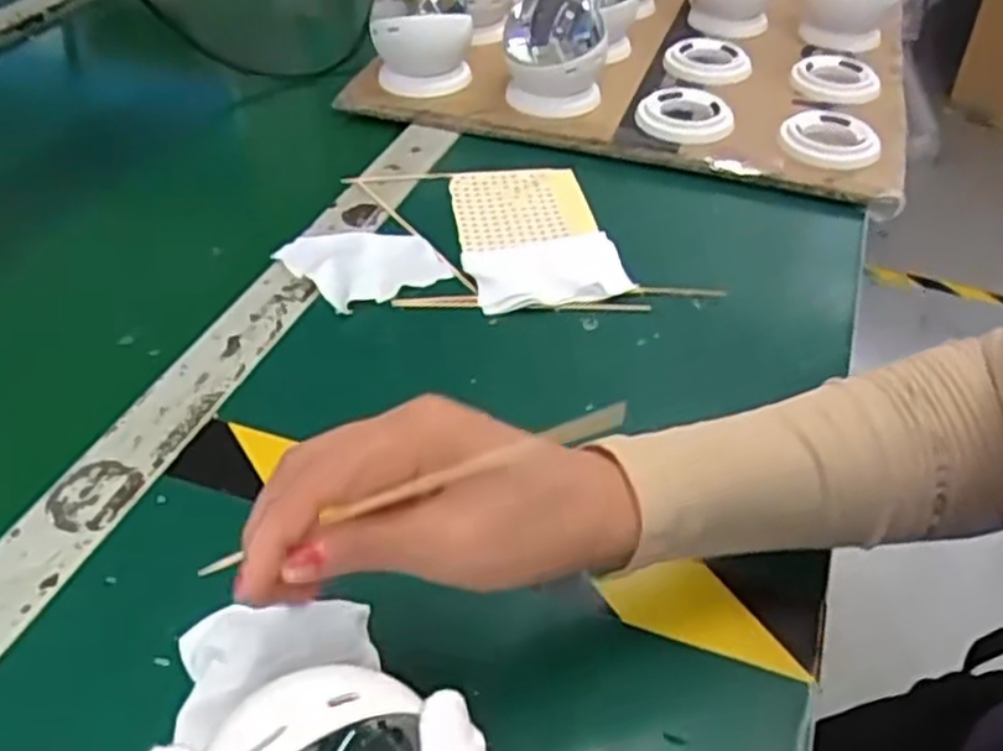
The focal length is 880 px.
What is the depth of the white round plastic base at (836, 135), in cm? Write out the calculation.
Opposite edges: (779, 131), (881, 149)
Physical size ≈ 7.5 cm
Size in pixels = sqrt((881 - 779)^2 + (149 - 131)^2) = 104 px
Depth = focal length * physical size / size in pixels = 880 * 7.5 / 104 = 63.5 cm
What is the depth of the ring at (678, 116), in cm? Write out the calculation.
Opposite edges: (634, 116), (733, 116)
Physical size ≈ 7.4 cm
Size in pixels = 733 - 634 = 99 px
Depth = focal length * physical size / size in pixels = 880 * 7.4 / 99 = 65.8 cm
